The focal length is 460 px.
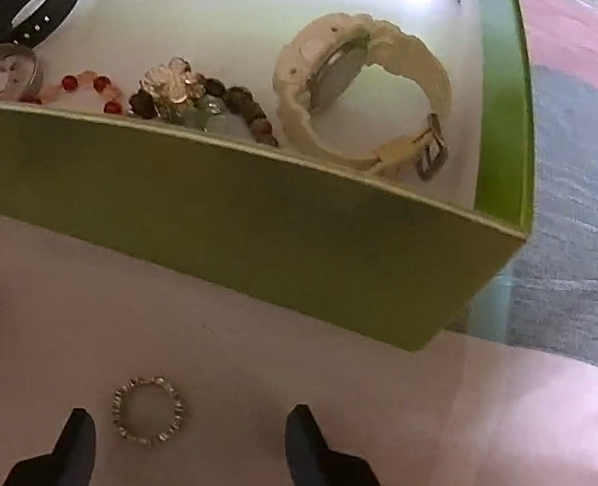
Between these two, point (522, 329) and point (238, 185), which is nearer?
point (238, 185)

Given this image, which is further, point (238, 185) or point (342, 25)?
point (342, 25)

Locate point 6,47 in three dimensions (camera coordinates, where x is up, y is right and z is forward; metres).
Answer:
(0.107, -0.141, 0.185)

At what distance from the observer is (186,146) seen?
82mm

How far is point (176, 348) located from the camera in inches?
5.21

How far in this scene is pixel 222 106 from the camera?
159mm

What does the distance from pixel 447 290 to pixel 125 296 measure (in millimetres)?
98

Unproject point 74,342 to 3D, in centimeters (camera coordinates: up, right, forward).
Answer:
(-3.1, -7.1, 13.1)

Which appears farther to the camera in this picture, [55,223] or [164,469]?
[55,223]

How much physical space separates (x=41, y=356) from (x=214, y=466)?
67mm

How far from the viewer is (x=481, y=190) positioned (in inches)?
4.44

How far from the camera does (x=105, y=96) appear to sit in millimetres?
179

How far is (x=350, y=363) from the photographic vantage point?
13.3 centimetres

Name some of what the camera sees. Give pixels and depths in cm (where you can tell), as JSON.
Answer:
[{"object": "cream watch", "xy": [357, 84]}, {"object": "sparkly stone ring", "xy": [149, 410]}, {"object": "green box", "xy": [200, 218], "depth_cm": 10.7}]

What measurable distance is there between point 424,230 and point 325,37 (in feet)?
0.289

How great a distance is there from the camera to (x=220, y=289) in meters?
0.142

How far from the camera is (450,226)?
78 mm
